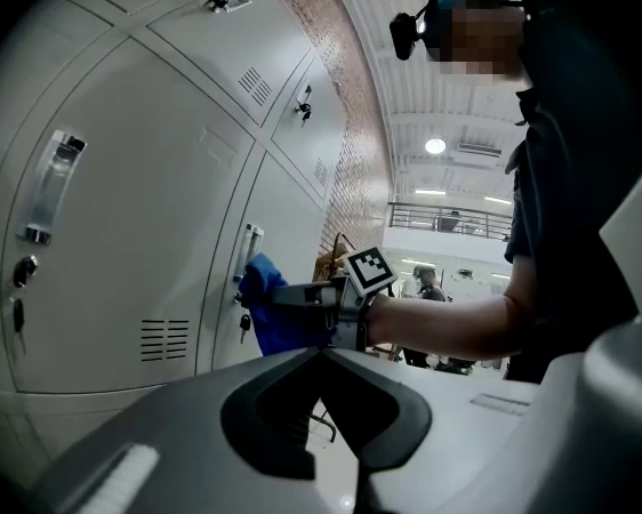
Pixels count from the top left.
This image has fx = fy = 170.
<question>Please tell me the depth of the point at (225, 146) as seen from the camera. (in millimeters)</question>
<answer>Approximately 225 millimeters.</answer>
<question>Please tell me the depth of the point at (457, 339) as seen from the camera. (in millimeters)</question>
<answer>Approximately 194 millimeters.</answer>
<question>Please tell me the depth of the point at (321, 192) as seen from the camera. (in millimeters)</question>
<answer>Approximately 515 millimeters.</answer>
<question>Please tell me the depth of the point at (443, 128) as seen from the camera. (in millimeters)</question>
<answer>Approximately 3248 millimeters.</answer>
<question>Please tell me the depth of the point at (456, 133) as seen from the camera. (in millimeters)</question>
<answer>Approximately 3200 millimeters.</answer>
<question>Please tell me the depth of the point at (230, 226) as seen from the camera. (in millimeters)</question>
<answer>Approximately 258 millimeters.</answer>
